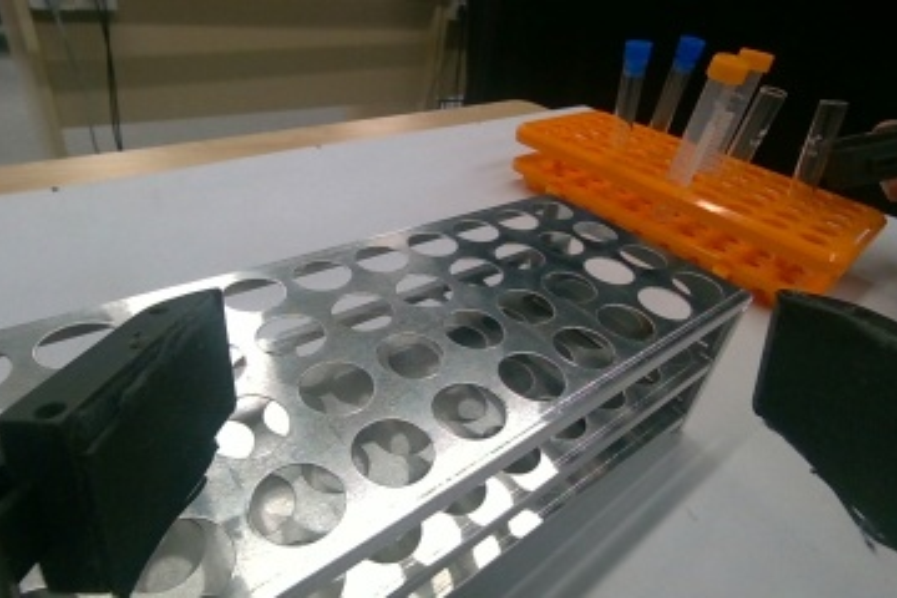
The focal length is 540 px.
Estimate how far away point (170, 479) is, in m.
0.071
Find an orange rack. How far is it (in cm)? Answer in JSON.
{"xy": [776, 232], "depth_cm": 31.9}
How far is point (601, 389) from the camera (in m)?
0.150
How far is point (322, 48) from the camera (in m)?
1.647
